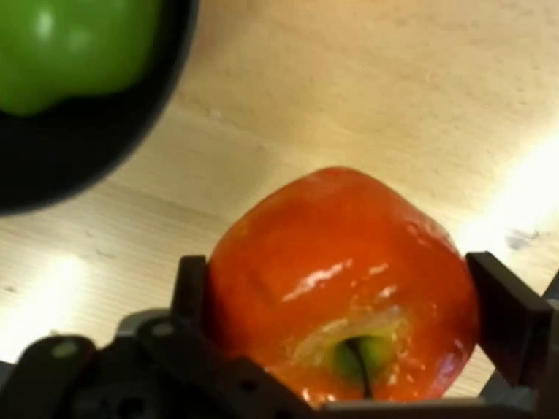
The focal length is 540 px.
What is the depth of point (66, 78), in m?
0.20
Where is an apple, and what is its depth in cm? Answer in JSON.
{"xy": [331, 249], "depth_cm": 13.3}
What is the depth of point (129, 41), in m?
0.19
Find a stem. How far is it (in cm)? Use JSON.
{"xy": [361, 365], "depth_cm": 14.0}
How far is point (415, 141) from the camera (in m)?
0.24
